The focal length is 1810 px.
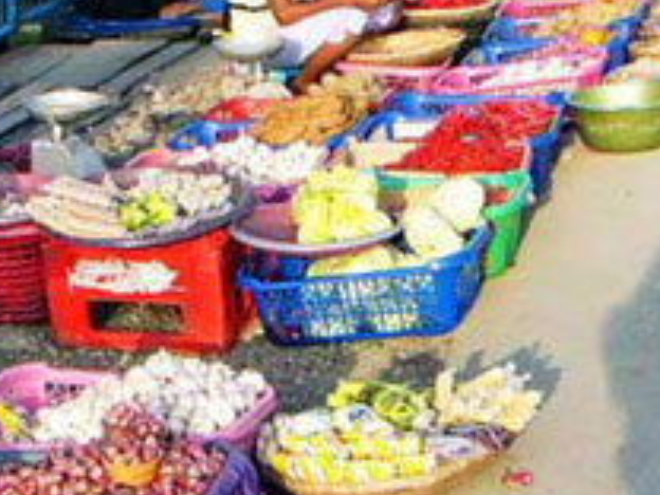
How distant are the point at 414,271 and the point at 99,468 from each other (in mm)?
1466

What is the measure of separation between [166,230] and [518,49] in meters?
3.24

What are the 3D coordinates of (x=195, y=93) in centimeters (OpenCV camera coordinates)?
(-60, -69, 802)

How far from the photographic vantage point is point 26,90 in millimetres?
8644

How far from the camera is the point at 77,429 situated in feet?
14.3

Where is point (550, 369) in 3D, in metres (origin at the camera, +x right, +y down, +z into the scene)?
(0.61, 0.34, 5.11)

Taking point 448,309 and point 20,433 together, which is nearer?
point 20,433

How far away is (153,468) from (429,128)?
3.04 m

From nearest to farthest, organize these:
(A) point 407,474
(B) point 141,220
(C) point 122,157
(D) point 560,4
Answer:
(A) point 407,474, (B) point 141,220, (C) point 122,157, (D) point 560,4

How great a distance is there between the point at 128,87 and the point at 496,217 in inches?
136

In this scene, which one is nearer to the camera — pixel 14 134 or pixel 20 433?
pixel 20 433

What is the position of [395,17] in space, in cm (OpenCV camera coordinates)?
(30, -107, 843)

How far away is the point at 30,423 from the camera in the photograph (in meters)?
4.49

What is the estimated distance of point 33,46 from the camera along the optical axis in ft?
31.8

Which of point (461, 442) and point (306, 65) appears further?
point (306, 65)

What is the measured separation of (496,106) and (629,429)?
2.34 m

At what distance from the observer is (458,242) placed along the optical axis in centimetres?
537

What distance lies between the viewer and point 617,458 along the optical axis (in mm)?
4539

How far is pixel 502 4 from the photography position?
8.96 meters

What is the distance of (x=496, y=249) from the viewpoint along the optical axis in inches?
229

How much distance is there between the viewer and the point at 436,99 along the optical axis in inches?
280

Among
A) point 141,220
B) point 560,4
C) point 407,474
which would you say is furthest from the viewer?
point 560,4

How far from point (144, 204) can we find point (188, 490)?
1508 mm
